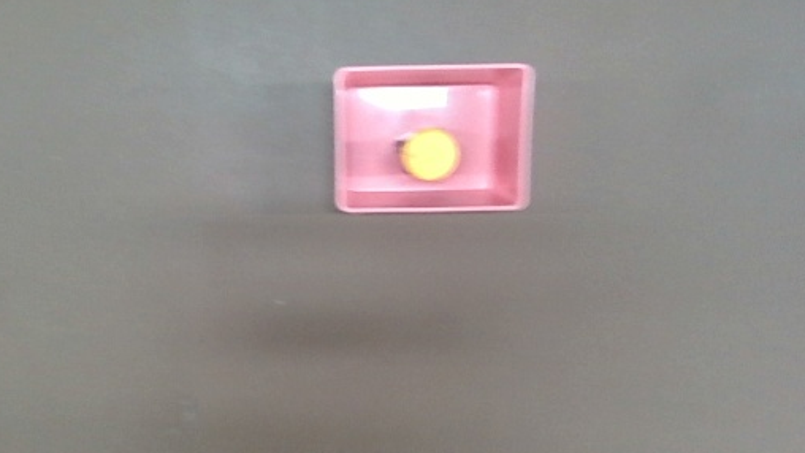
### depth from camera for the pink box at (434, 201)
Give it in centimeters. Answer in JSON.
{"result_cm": 52.4}

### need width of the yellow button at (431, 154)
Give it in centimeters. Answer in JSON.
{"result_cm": 4.3}

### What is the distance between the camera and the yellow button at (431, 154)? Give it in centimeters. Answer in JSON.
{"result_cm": 44.7}

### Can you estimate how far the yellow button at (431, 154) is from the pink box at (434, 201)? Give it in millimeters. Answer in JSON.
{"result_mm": 84}

